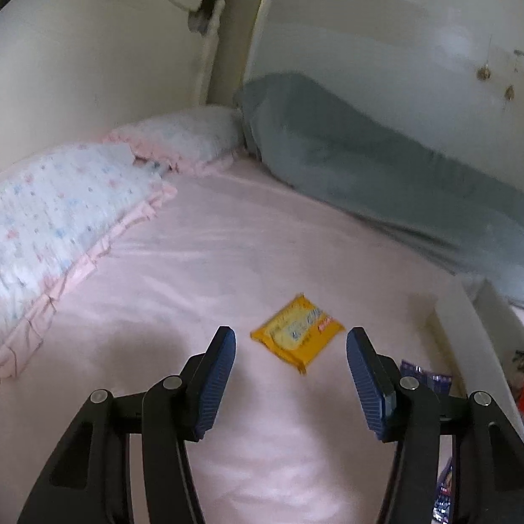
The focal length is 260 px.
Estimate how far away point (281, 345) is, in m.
0.292
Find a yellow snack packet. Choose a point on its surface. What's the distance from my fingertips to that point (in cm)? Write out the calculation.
Where the fingertips would meet: pixel (290, 335), depth ≈ 13.1 cm
Yellow snack packet: pixel (296, 333), depth ≈ 30.8 cm
Forward = object depth - fingertip depth = 30.8 - 13.1 = 17.7 cm
Right of the fingertips ≈ 0.8 cm
Down from the fingertips ≈ 4.5 cm
Total distance = √(forward² + right² + down²) = √(17.7² + 0.8² + 4.5²) = 18.3 cm
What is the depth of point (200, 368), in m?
0.086
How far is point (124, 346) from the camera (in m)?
0.247
